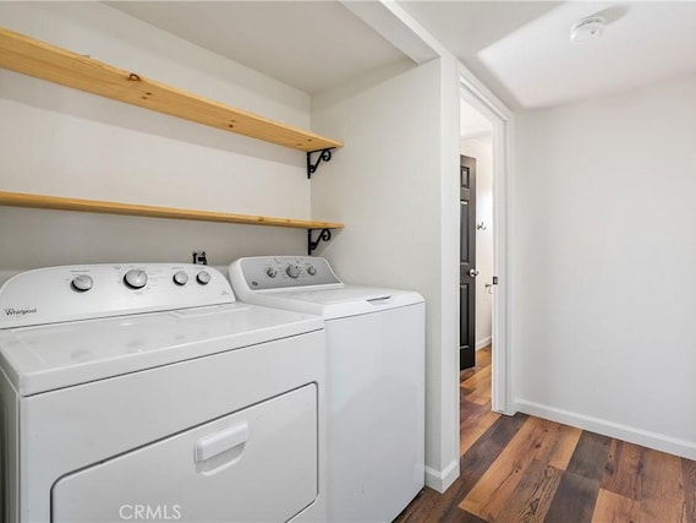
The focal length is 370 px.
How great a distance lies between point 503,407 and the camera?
2.45m

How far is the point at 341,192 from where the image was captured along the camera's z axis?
203cm

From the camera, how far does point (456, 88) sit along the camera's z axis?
69.1 inches

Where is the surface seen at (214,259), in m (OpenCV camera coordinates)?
(-0.63, -0.01, 1.75)

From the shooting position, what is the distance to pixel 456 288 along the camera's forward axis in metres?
1.78

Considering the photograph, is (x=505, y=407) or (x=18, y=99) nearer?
(x=18, y=99)

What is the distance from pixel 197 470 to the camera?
2.86 ft

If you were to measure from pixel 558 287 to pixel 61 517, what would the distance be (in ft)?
8.27

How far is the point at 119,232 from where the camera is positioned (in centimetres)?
147

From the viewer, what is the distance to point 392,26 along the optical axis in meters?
1.41

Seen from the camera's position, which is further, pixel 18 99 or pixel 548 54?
pixel 548 54

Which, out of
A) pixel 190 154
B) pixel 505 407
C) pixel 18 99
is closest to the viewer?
pixel 18 99

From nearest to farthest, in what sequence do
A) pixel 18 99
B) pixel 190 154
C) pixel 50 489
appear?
pixel 50 489
pixel 18 99
pixel 190 154

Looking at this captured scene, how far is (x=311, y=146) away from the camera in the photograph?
79.6 inches

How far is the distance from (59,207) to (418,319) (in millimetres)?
1409

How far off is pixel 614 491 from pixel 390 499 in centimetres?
107

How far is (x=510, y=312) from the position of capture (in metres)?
2.45

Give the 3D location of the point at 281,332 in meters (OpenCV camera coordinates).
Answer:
(-0.19, 0.20, 1.04)

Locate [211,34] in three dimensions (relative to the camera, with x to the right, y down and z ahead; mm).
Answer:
(-598, -990, 1616)

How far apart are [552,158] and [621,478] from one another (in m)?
1.80

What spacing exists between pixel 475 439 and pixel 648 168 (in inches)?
71.1

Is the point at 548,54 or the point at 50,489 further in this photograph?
the point at 548,54

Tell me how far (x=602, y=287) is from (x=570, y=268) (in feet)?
0.65
